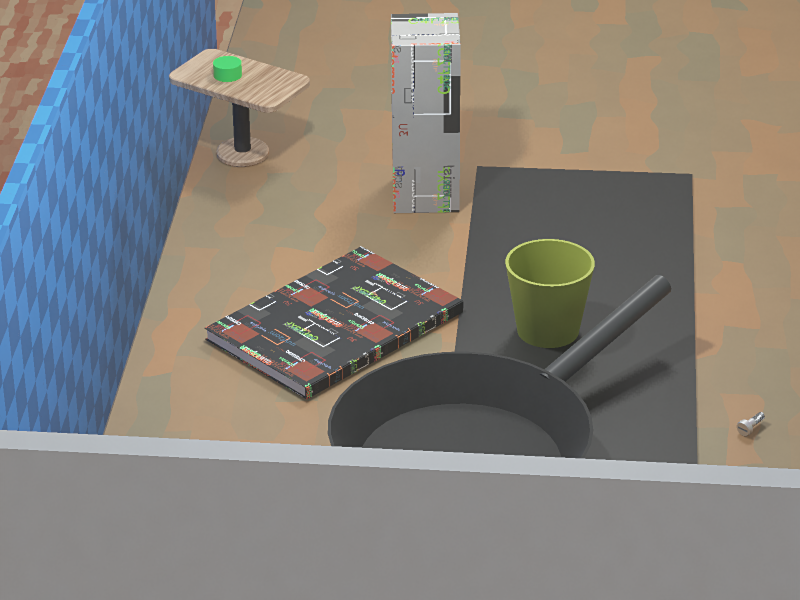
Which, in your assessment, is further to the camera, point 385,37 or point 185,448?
point 385,37

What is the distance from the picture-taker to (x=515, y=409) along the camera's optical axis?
2440mm

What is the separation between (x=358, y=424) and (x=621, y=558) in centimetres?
74.7

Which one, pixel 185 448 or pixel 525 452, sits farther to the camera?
pixel 525 452

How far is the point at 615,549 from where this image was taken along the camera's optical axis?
1.676m

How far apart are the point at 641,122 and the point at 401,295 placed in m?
0.467

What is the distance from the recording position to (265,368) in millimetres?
2502

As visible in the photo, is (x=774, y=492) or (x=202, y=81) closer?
(x=774, y=492)

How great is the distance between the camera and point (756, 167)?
283.6 centimetres

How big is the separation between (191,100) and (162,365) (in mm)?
855

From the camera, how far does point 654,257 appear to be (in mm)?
2677

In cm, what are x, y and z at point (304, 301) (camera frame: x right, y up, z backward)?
(-9.5, -0.1, -258.6)

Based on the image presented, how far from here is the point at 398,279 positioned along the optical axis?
261.9 centimetres

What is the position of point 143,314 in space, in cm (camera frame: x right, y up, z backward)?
(-25.6, -1.4, -259.9)

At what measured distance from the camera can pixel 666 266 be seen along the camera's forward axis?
8.735 ft

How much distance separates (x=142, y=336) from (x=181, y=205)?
253 millimetres

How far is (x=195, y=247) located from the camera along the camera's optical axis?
2.705m

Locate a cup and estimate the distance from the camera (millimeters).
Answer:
[549, 290], 2488 millimeters

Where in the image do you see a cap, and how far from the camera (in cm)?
[227,68], 279.7 cm
